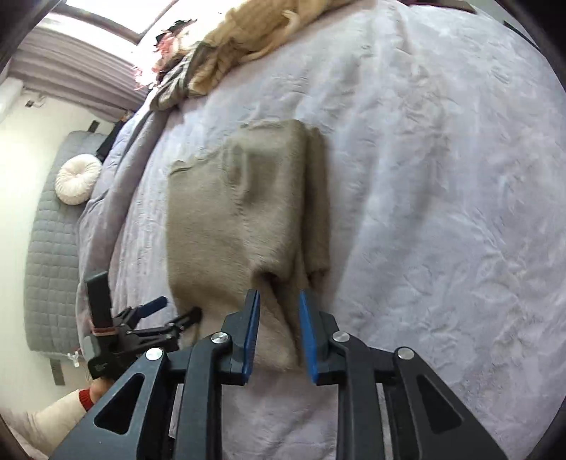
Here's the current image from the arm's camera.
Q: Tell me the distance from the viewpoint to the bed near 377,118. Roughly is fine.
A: Measured from the camera, the bed near 377,118 is 18cm away.
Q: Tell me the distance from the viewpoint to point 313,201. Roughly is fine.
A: Measured from the camera, point 313,201 is 20cm away.
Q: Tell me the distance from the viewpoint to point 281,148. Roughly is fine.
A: Measured from the camera, point 281,148 is 21cm away.
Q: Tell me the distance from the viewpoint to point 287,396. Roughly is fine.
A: Measured from the camera, point 287,396 is 18cm away.
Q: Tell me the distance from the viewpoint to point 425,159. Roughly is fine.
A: Measured from the camera, point 425,159 is 15cm away.
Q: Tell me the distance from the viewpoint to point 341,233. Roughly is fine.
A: Measured from the camera, point 341,233 is 19cm away.
